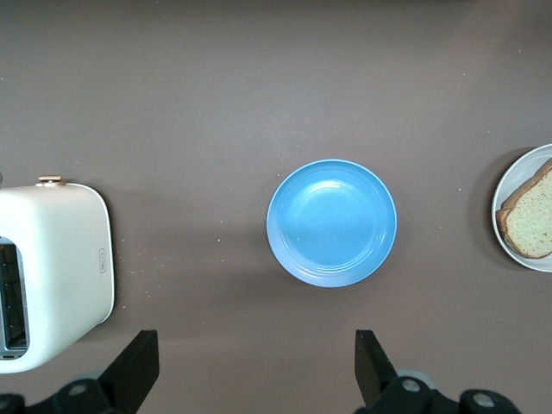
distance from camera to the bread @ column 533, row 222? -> Around 19.9 in
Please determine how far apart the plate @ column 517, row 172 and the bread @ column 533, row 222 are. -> Around 3.2 in
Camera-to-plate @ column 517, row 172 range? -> Around 20.1 in
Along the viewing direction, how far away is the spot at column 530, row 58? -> Around 19.7 in
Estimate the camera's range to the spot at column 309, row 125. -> Around 20.4 in
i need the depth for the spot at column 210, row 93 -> Around 20.3 in
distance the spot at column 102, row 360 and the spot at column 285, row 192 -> Around 16.8 in
